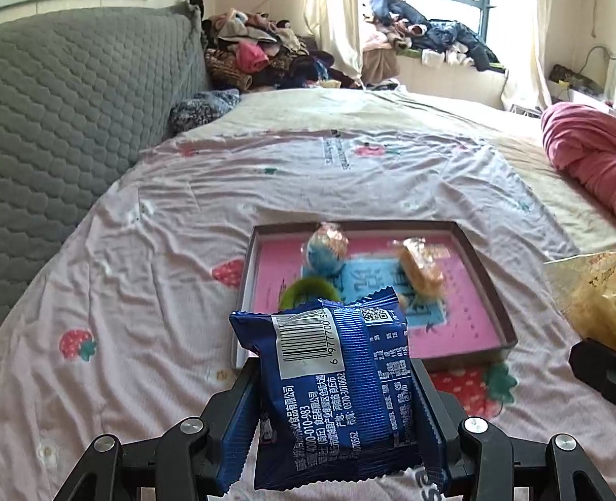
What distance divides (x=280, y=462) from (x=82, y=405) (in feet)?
1.035

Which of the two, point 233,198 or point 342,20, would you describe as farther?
point 342,20

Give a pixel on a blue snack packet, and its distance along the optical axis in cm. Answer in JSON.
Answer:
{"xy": [336, 387], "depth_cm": 9.3}

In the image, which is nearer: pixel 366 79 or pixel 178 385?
pixel 178 385

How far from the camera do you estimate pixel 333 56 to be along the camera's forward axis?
1.900 meters

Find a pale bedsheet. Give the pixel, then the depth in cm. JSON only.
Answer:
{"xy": [149, 260], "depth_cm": 44.7}

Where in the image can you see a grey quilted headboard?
[38,113]

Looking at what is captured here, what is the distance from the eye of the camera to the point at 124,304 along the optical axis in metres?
0.380

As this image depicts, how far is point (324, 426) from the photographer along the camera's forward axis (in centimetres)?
8.5

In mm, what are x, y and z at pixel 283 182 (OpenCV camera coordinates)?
(-47, -129, 588)

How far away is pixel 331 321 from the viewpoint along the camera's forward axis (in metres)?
0.108

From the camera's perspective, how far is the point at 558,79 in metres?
1.911

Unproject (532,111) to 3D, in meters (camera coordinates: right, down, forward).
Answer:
(1.832, -1.245, 1.960)

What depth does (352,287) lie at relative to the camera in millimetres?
388

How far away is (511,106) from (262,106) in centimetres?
226.9

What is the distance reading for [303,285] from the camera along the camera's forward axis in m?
0.371

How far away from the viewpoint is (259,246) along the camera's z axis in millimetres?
456

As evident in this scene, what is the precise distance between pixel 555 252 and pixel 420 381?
520 millimetres

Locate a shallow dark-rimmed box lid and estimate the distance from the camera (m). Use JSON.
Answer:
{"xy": [465, 293], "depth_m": 0.368}

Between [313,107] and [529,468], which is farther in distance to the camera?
[313,107]

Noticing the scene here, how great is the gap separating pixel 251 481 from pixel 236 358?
0.123 meters
